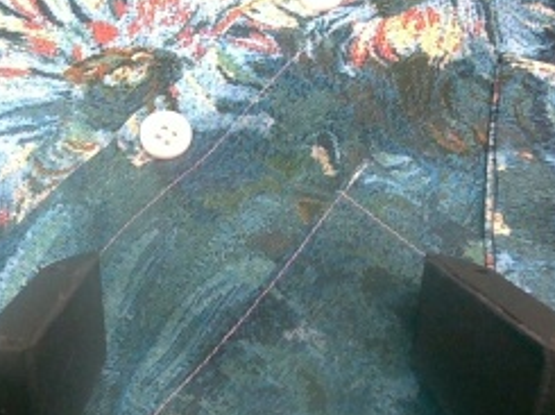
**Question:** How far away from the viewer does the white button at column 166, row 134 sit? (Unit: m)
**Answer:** About 0.12 metres.

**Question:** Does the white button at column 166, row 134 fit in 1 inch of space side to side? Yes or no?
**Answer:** yes

